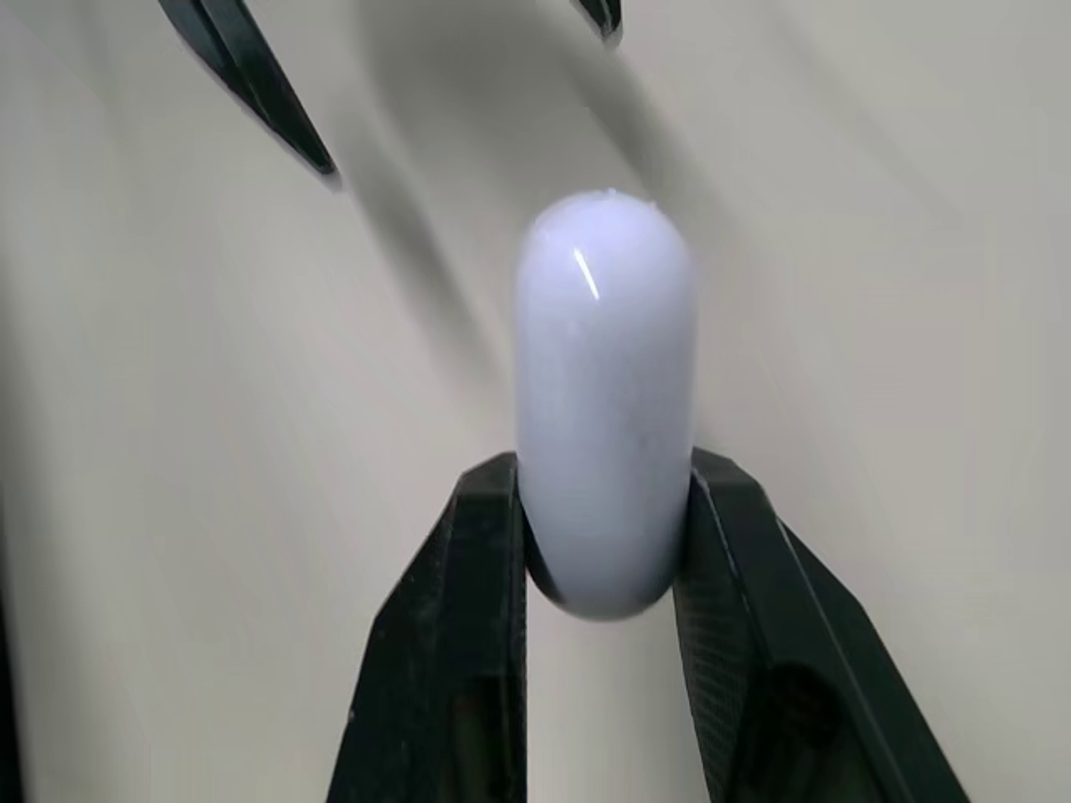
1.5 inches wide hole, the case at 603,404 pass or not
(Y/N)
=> Y
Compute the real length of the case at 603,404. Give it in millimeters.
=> 49 millimeters
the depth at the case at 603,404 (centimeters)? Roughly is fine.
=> 7 centimeters
